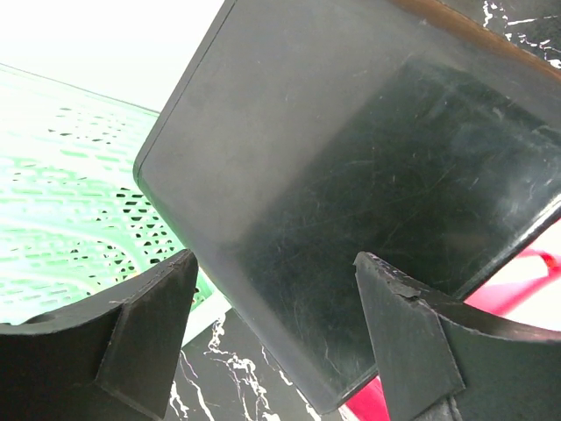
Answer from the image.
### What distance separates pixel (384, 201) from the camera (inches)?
Approximately 5.9 inches.

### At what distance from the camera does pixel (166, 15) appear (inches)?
Approximately 14.0 inches.

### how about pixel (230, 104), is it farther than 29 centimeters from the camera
No.

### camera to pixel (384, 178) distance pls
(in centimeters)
Approximately 15.0 centimeters.

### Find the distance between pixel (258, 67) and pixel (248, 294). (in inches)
Approximately 4.8 inches.

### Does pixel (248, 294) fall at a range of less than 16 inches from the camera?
Yes.

